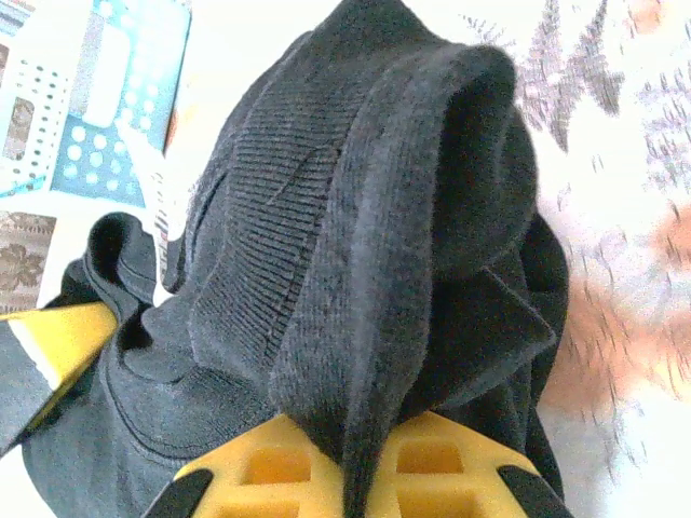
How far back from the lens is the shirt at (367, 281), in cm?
Estimated at 6.2 centimetres.
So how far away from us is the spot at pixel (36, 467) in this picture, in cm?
Around 19.8 centimetres.
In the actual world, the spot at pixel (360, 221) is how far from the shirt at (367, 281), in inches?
Roughly 0.3 inches in a straight line.
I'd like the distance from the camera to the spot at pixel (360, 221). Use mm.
Depth: 62 millimetres.
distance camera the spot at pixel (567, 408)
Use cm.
Looks like 14.3 centimetres.
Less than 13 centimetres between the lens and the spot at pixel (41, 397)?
nope
